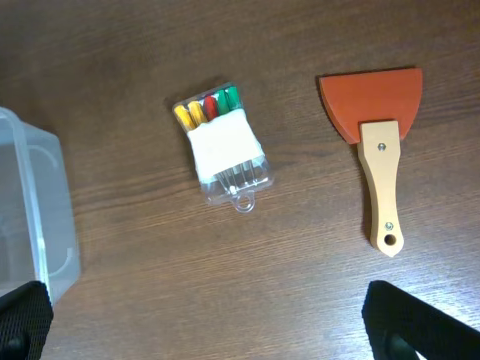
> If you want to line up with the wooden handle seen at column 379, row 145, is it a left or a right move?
Right.
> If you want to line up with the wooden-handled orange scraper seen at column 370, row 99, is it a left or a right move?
Right.
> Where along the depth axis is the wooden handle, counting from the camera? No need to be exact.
Roughly 312 millimeters.
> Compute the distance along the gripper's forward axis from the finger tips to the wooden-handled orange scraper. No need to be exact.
Roughly 254 millimeters.
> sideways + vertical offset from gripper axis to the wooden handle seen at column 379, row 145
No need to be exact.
170 millimeters right; 29 millimeters down.
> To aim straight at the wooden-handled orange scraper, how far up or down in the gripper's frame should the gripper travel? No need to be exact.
10 millimeters up.
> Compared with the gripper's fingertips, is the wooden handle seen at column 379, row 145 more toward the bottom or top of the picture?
Top.
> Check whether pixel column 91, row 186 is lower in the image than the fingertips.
No.
